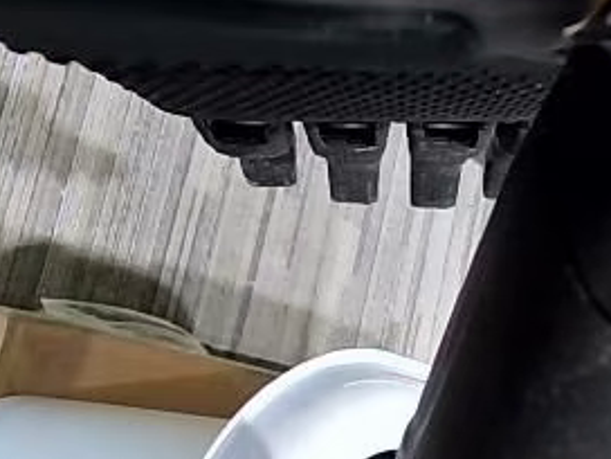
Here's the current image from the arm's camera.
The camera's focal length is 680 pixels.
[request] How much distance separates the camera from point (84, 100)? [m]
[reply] approx. 0.587 metres
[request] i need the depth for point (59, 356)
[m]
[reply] approx. 0.411 metres
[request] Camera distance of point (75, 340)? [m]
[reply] approx. 0.416 metres
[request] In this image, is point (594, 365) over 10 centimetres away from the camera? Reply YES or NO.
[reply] NO
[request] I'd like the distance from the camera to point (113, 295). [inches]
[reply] approx. 24.2 inches
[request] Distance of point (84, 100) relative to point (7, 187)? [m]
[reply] approx. 0.091 metres
